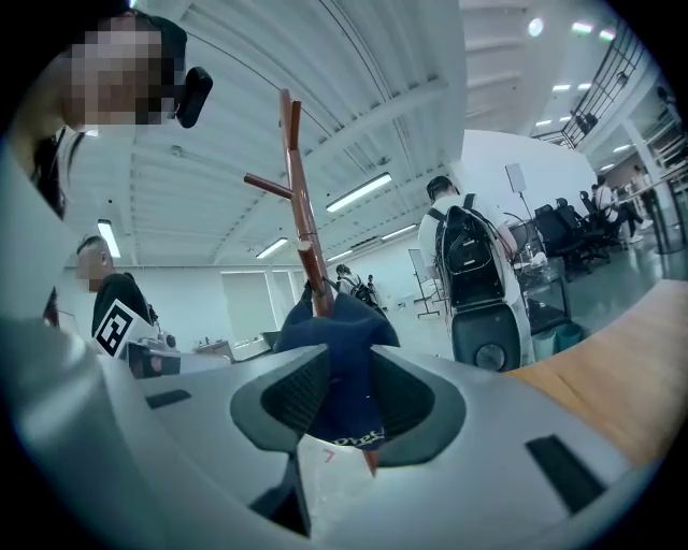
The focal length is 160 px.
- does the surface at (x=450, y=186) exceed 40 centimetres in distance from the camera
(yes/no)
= Yes.
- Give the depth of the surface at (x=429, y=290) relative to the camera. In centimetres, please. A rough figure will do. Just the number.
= 593
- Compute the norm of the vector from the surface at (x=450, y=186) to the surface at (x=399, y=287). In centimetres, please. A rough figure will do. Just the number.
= 600
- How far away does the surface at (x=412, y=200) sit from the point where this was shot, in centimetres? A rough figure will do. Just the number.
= 404
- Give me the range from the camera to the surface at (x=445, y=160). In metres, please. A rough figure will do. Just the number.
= 2.48
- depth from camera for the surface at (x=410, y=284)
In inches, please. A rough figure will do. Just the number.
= 252
